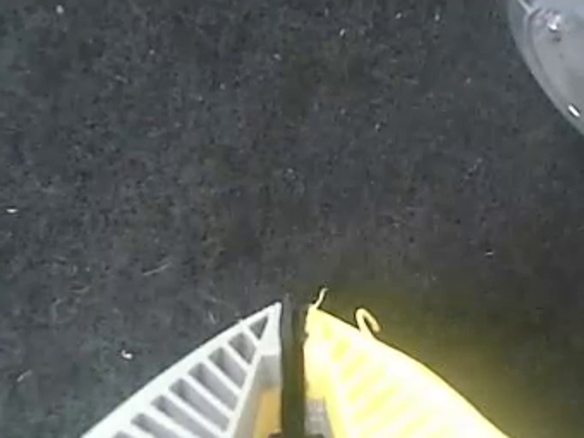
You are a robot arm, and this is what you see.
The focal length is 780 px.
Estimate how far from the lens the surface at <452, 66> is. No need to be exact. Tell me briefly.
Close to 14 centimeters.
I'm checking: the surface at <4, 141> further than 10 centimeters from the camera? Write 1 for yes and 0 for no.
1
Tell me the distance between the surface at <145, 165> and the surface at <107, 47>. No need to be exact. Answer in a sentence.
That's roughly 2 centimeters.
Work out how far the surface at <105, 74> is from the surface at <452, 66>. No need to be exact. Tell me briefly.
6 centimeters or so.
is the surface at <100, 394> closer than 6 centimeters to the camera
Write 1 for yes and 0 for no.
0
Range to the surface at <12, 133>? No need to be exact. Tell me briefly.
About 14 centimeters.
Is the surface at <145, 165> more distant from the camera than 20 centimeters? Write 1 for yes and 0 for no.
0
Now find how far the surface at <100, 394> is from the surface at <4, 141>. No need to be exact. Answer in a sentence.
My estimate is 5 centimeters.
